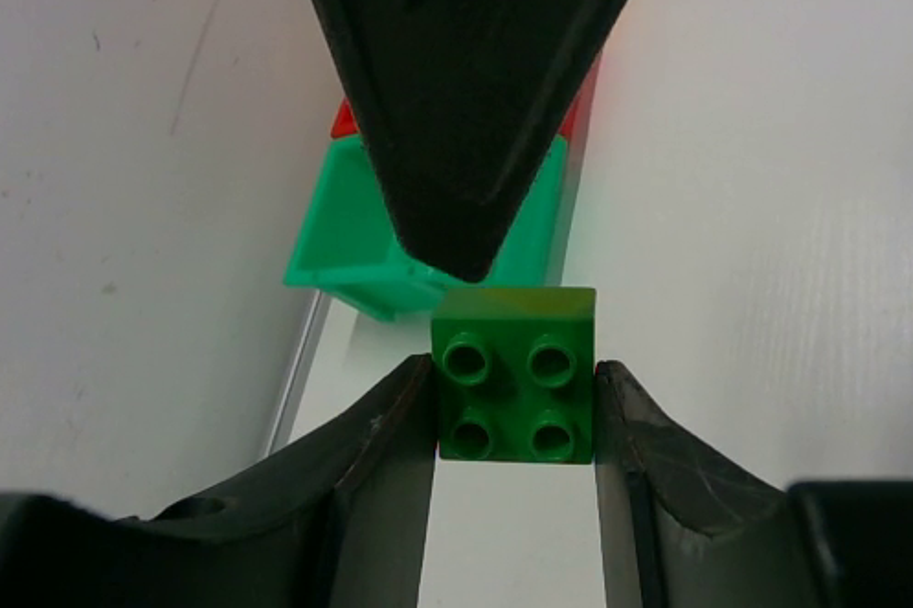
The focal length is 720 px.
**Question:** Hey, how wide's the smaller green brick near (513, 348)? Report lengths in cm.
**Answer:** 2.8 cm wide.

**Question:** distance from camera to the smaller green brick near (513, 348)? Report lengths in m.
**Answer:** Depth: 0.133 m.

